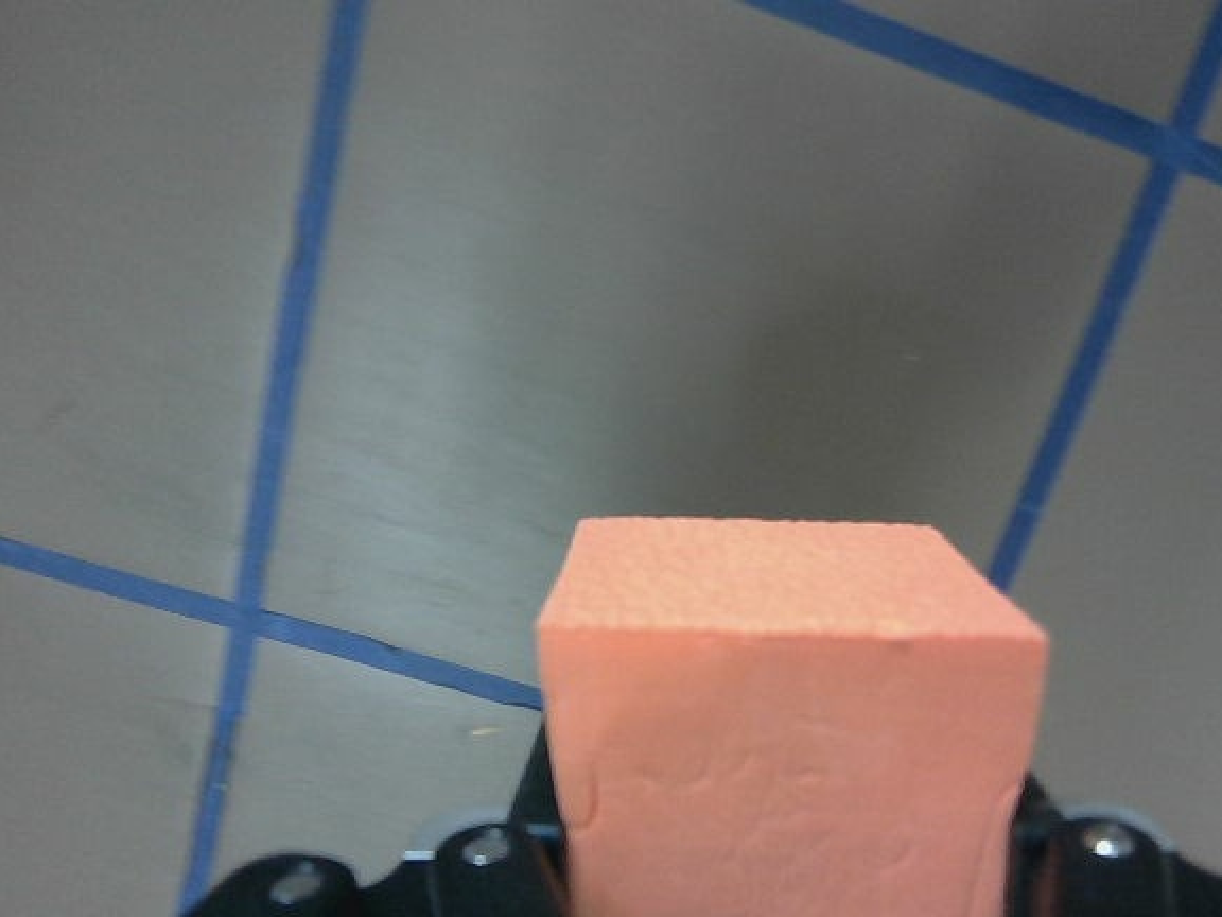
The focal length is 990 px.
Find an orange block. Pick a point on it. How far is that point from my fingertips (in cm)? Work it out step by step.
Where the fingertips would meet: at (765, 747), depth ≈ 15.9 cm
Orange block: at (792, 710), depth ≈ 11.9 cm
Ahead = object depth - fingertip depth = 11.9 - 15.9 = -4.0 cm
Right of the fingertips ≈ 0.0 cm
Down from the fingertips ≈ -1.4 cm
Straight-line distance = √(ahead² + right² + down²) = √((-4.0)² + 0.0² + (-1.4)²) = 4.2 cm
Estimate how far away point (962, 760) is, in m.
0.122
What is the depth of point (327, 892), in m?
0.100
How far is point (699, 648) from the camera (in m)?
0.117
